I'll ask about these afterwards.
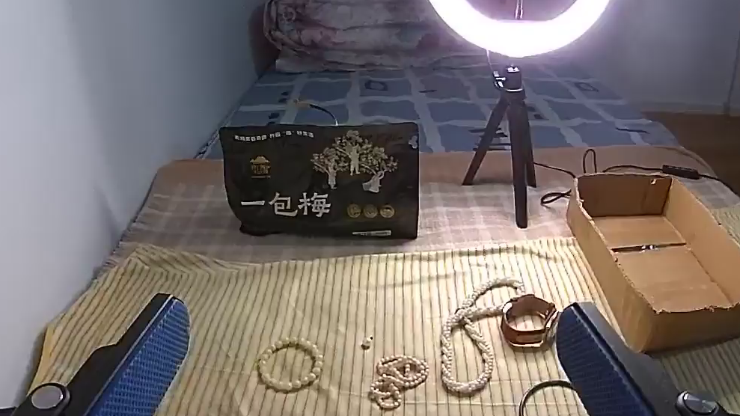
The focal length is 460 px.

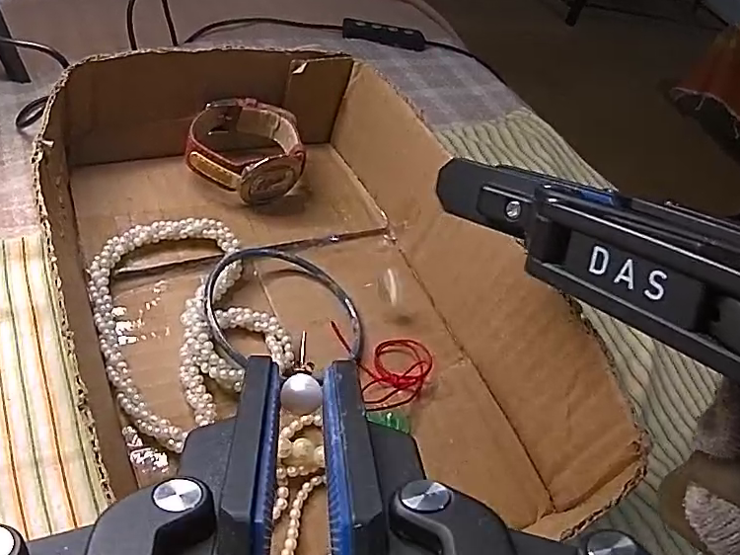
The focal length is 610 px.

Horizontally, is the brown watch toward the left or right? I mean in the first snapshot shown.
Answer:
right
